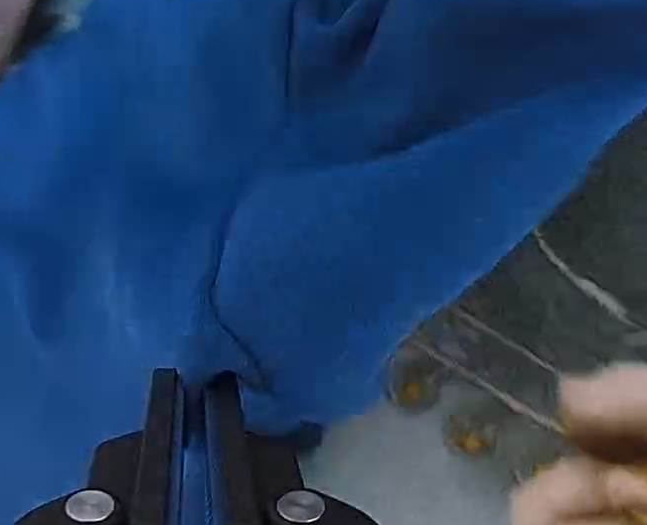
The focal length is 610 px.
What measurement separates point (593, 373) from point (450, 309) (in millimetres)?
55

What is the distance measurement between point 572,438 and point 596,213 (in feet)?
0.241

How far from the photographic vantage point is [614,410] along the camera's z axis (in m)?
0.182

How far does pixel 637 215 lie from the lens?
0.170m

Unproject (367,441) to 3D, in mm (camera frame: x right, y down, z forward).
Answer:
(19, 69, 231)

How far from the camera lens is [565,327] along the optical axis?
0.614ft

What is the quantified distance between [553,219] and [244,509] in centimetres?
14.3

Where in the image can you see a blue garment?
(173, 161)

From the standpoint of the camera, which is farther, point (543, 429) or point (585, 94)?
point (543, 429)

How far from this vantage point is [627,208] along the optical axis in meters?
0.171

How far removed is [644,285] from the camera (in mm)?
172

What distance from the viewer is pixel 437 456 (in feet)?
0.711

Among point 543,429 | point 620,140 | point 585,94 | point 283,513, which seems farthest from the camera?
point 543,429

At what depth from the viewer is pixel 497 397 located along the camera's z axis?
0.664ft

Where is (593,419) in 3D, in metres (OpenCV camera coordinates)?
(0.092, 0.052, 0.186)

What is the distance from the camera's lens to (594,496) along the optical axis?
188mm

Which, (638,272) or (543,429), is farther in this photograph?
(543,429)

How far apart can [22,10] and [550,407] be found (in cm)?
28.0
